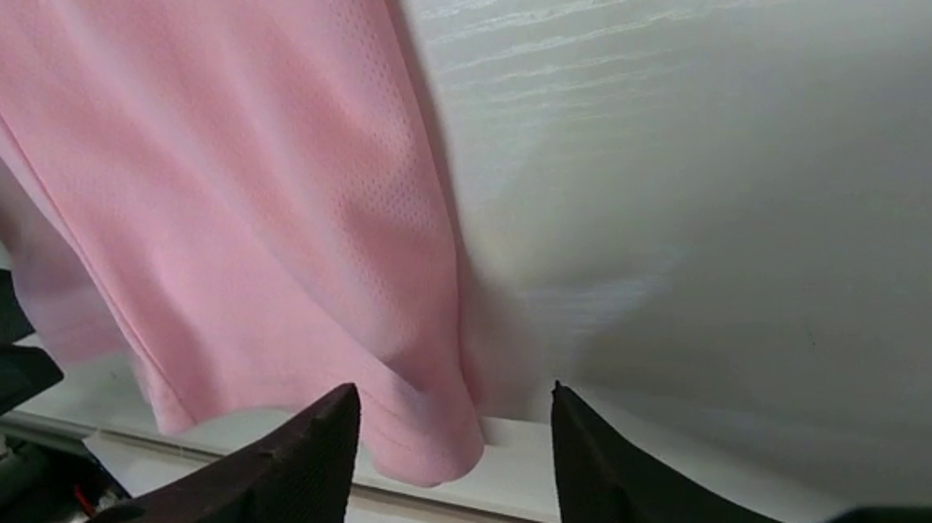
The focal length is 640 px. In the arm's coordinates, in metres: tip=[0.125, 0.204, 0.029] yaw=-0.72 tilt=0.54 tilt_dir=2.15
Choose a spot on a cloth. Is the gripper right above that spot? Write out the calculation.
Cloth: pixel (197, 98)
Where the gripper would land: (494, 349)
Gap right in the image ~ -0.080 m
Gap up in the image ~ 0.051 m
Image right, in the arm's axes = (cos(yaw), sin(yaw)) = (cos(-0.72), sin(-0.72)) = (0.752, -0.659)
Image up, in the arm's axes = (-sin(yaw), cos(yaw)) = (0.659, 0.752)
Move = gap right * image right + gap up * image up = -0.080 * (0.752, -0.659) + 0.051 * (0.659, 0.752) = (-0.027, 0.091) m
Target = tip + move = (0.125, 0.204) + (-0.027, 0.091) = (0.098, 0.295) m
Distance to move = sqrt((-0.027)**2 + 0.091**2) = 0.095 m
Lined up (within 0.02 m)? 0.095 >= 0.02, so no
